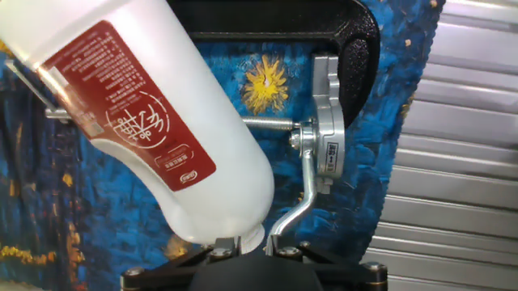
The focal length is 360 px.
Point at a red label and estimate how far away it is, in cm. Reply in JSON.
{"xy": [114, 101], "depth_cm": 26.1}
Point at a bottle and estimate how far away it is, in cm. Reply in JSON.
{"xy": [110, 52], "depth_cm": 24.6}
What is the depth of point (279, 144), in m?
0.398
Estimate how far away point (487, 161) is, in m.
0.400
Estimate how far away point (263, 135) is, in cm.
39.4
